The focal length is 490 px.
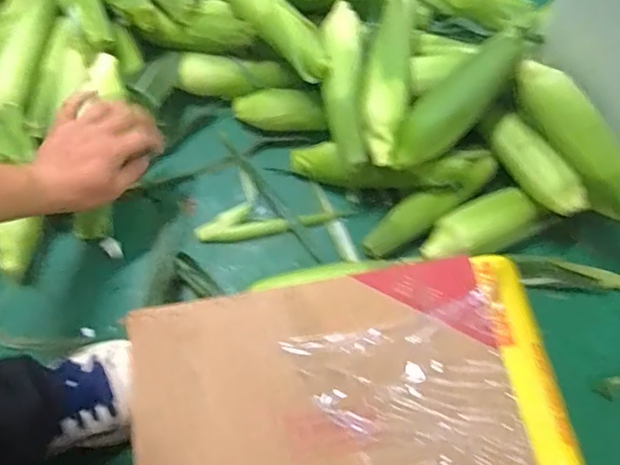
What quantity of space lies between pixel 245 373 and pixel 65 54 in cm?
54.0

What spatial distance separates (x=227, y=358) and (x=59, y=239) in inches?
14.49

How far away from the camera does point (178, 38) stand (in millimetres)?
681

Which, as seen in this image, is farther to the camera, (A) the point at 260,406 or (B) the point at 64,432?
(B) the point at 64,432

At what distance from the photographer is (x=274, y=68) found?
678mm

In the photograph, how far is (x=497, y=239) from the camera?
597 mm

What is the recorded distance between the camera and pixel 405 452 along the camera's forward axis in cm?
37.4

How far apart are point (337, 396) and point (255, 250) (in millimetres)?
300

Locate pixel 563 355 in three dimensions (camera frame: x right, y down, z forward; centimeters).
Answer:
(30.3, 14.7, 58.6)

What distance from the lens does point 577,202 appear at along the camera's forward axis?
57.7 cm

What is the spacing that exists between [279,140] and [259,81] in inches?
3.42

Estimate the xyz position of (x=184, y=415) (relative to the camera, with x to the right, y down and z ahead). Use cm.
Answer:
(-9.7, 14.1, 37.9)

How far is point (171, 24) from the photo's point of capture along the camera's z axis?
668 millimetres

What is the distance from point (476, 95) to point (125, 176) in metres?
0.415

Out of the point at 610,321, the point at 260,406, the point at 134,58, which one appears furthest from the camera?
the point at 134,58

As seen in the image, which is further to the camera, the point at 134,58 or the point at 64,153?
the point at 134,58

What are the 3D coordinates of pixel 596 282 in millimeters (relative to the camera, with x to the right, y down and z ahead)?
(358, 63, 614)

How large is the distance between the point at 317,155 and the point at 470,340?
0.344 metres

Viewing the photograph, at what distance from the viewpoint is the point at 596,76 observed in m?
0.580

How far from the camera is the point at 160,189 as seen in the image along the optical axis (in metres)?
0.669

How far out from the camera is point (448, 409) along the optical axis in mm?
384

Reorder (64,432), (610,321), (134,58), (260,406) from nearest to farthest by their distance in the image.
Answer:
(260,406)
(64,432)
(610,321)
(134,58)
